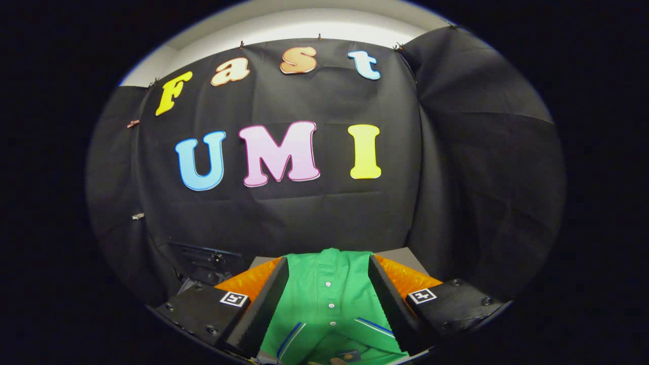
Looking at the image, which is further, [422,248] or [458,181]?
[422,248]

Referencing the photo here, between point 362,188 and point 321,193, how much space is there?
0.672ft

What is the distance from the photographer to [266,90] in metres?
0.642

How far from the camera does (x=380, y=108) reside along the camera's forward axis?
74.5 cm

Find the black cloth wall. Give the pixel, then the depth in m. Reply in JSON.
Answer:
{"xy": [304, 217], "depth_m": 0.789}

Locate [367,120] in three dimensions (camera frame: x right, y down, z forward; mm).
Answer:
(196, -392, 749)

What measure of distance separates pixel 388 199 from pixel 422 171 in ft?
0.868

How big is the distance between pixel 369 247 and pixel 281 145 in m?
0.773

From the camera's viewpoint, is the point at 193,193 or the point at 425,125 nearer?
the point at 193,193

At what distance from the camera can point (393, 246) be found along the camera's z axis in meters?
0.897

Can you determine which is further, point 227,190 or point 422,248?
point 422,248

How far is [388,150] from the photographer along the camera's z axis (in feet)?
2.588

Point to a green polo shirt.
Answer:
(329,304)

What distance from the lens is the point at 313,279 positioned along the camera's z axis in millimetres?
251

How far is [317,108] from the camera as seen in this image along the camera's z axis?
0.703m

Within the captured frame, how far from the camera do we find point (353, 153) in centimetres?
77.2

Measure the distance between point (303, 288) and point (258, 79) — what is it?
98.5 cm

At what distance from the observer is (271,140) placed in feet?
2.293

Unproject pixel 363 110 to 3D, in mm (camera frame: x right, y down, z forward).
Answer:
(178, -459, 739)
